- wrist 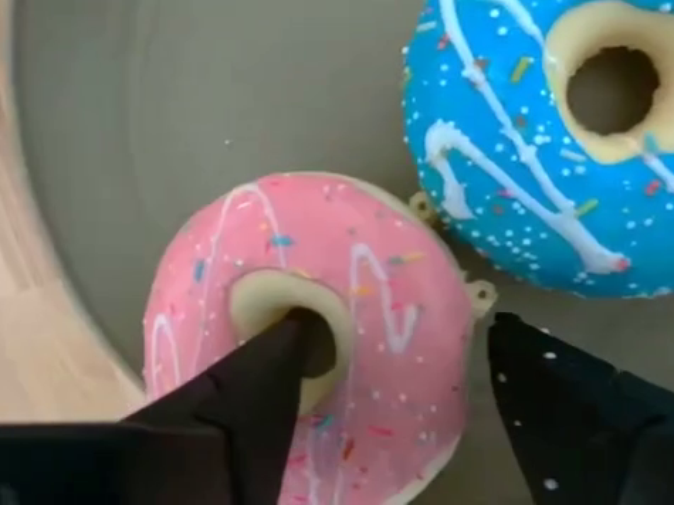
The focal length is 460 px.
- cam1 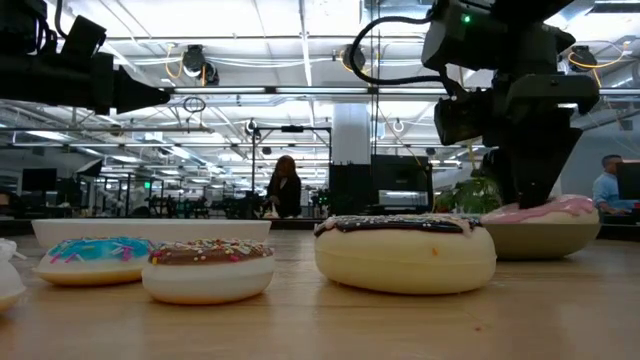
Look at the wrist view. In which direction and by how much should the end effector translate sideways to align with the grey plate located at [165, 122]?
Left: 6.7 centimeters
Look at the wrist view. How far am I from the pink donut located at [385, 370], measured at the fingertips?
Approx. 1.8 centimeters
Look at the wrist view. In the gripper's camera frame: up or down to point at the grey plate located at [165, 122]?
Up
